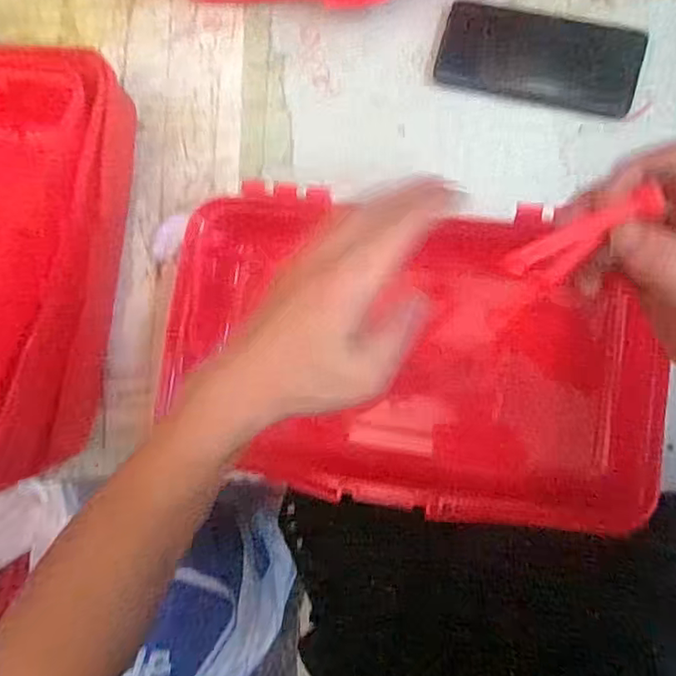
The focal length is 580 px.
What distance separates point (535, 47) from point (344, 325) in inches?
14.40

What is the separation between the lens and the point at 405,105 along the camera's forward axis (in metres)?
0.503

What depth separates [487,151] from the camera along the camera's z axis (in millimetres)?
486

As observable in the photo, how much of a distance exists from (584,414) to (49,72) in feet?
1.531

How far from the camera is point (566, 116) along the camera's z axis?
0.475 meters

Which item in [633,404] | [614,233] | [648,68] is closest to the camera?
[614,233]

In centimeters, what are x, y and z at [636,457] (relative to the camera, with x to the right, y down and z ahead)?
(20.1, 8.0, 37.8)

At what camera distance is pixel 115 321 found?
0.528 metres

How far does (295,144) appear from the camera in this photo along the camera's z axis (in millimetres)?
523

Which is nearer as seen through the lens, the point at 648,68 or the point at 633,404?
the point at 633,404

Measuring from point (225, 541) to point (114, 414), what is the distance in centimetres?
41.2

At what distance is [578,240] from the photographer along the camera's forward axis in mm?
256

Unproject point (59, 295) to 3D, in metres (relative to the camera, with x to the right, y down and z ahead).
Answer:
(-0.203, -0.031, 0.438)

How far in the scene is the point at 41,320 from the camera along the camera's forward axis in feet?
1.390

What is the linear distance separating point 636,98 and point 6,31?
60.6 cm

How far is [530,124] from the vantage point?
0.481 meters

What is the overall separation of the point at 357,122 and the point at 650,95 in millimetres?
247

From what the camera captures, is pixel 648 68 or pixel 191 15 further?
pixel 191 15

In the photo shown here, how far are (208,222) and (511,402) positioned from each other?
0.266 metres

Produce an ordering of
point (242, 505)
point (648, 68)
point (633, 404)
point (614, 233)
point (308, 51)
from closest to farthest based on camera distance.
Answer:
1. point (614, 233)
2. point (633, 404)
3. point (648, 68)
4. point (308, 51)
5. point (242, 505)

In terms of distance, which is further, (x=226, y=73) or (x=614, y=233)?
(x=226, y=73)

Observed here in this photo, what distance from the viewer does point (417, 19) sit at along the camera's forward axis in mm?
501

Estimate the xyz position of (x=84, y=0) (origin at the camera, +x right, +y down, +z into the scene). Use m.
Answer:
(-0.250, -0.335, 0.583)
